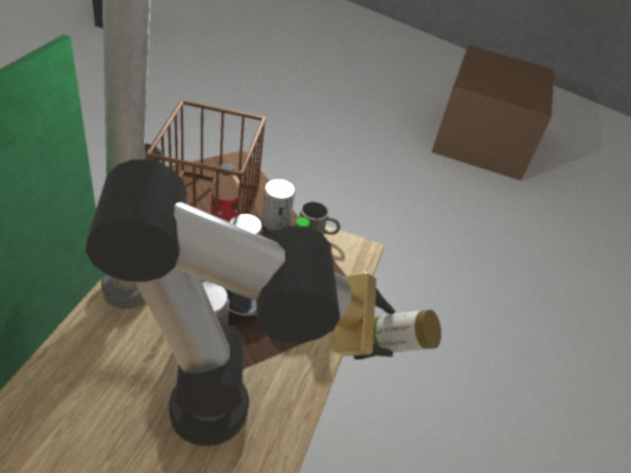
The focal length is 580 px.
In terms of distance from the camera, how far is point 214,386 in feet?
3.011

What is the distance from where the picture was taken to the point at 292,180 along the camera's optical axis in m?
2.722

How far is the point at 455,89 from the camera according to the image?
9.183ft

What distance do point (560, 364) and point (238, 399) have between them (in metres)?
1.600

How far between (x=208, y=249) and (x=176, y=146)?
784mm

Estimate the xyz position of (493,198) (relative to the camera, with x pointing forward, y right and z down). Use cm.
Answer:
(284.7, 88.6, -19.0)

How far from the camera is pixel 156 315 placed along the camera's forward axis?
2.721ft

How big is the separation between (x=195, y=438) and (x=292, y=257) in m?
0.447

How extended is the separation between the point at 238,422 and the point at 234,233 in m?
0.440

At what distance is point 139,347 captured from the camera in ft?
3.780

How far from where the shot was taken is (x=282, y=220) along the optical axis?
1418mm

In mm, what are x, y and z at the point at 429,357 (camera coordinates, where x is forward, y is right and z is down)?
(2088, 411, 435)

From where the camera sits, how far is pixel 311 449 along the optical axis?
1778mm

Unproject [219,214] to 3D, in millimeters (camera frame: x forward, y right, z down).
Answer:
(1374, -225, -53)

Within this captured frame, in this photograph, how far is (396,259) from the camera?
2431 mm

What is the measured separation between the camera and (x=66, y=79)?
1.436 meters

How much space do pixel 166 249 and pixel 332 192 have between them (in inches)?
79.79

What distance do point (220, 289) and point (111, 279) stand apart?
0.245m
